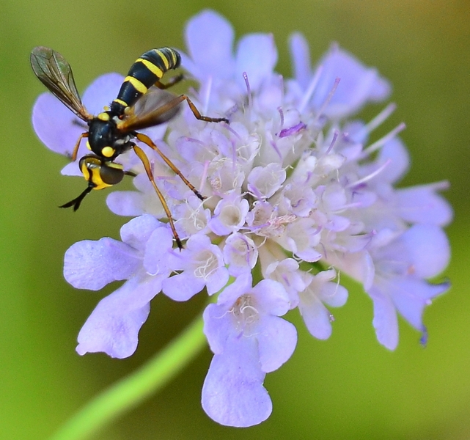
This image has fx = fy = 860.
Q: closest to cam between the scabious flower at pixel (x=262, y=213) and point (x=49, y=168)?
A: the scabious flower at pixel (x=262, y=213)
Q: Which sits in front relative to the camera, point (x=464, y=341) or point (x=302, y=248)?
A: point (x=302, y=248)
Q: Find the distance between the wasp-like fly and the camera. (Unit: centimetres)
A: 5.3cm
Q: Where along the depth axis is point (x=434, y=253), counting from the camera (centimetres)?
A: 6.4cm
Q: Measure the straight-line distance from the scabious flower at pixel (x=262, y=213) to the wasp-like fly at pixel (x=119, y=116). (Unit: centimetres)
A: 1.1cm
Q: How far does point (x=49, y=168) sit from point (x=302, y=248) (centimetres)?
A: 3.1cm
